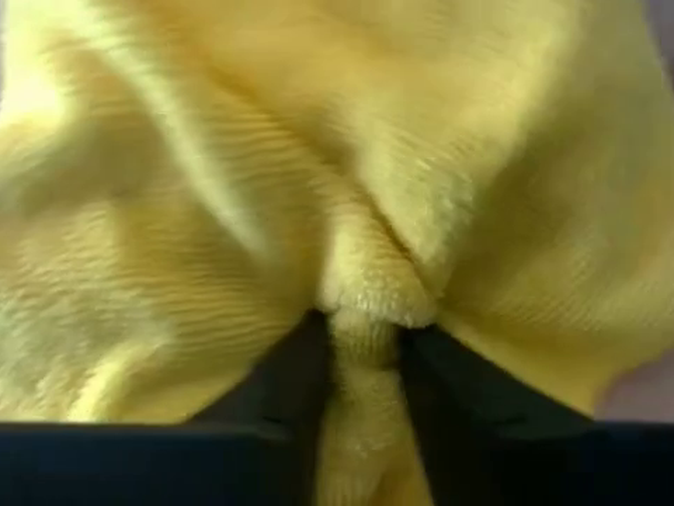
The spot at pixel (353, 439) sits 9.6 centimeters from the camera.
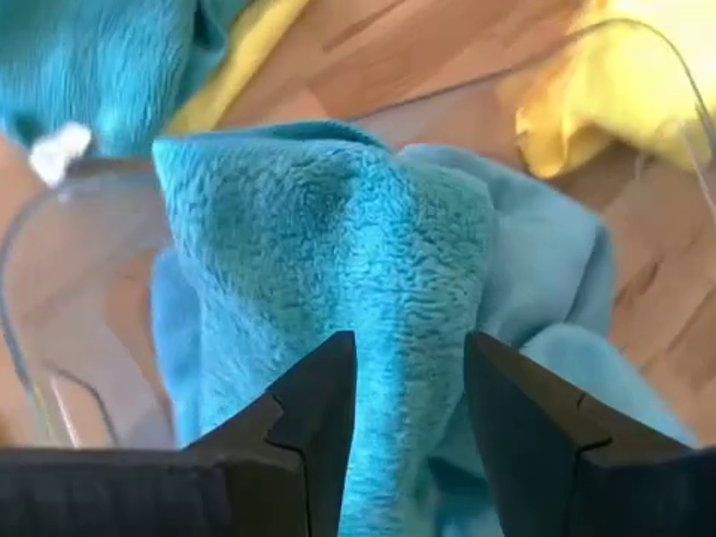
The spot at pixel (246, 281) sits 16.2 centimeters from the camera.
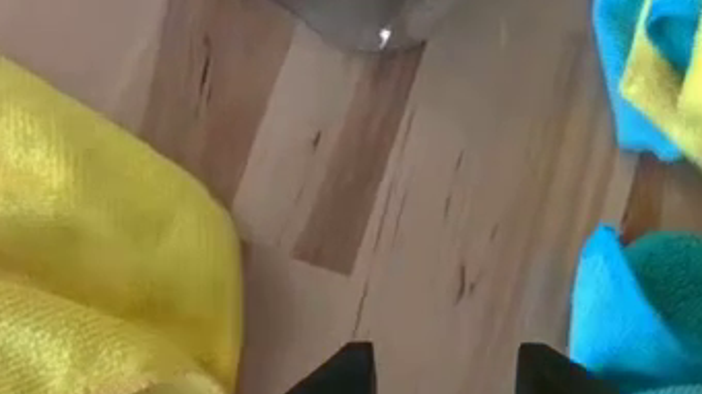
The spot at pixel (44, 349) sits 18.0 centimeters from the camera.
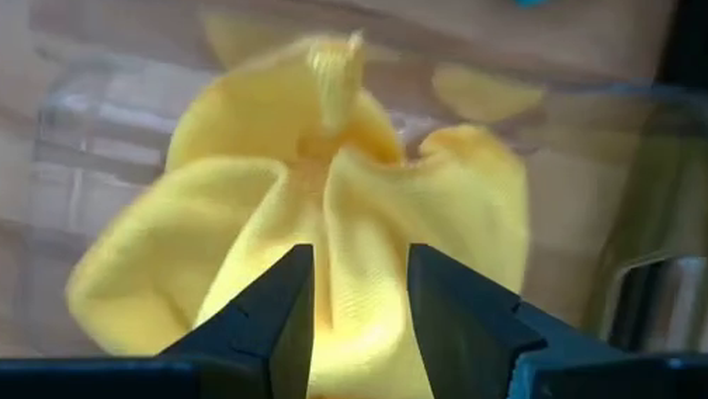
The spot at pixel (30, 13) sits 18.7 centimeters from the camera.
